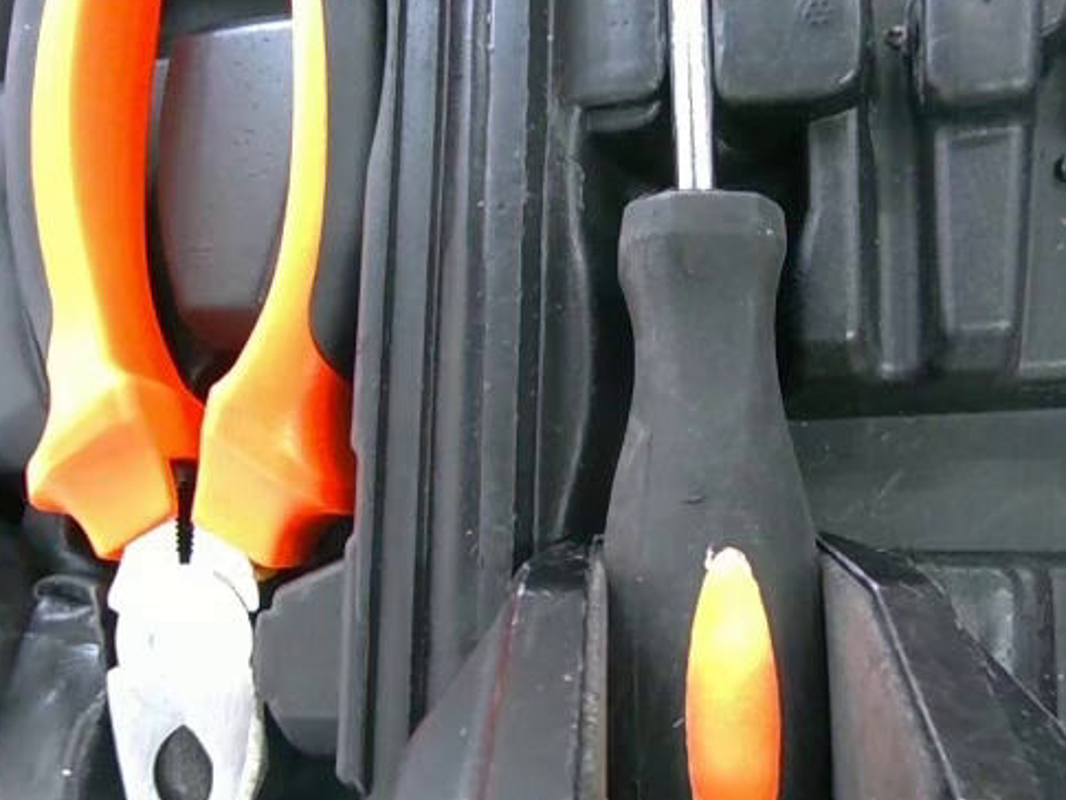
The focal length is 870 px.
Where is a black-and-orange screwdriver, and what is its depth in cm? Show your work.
Position in the image: (713, 715)
Opposite edges: (611, 503), (804, 500)
Size in pixels = √((804 − 611)² + (503 − 500)²) = 193 px
Physical size ≈ 1.8 cm
Depth = focal length × physical size ÷ size in pixels = 870 × 1.8 ÷ 193 = 8.1 cm
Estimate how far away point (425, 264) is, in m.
0.094
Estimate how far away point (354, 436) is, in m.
0.099
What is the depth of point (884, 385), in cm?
9.6
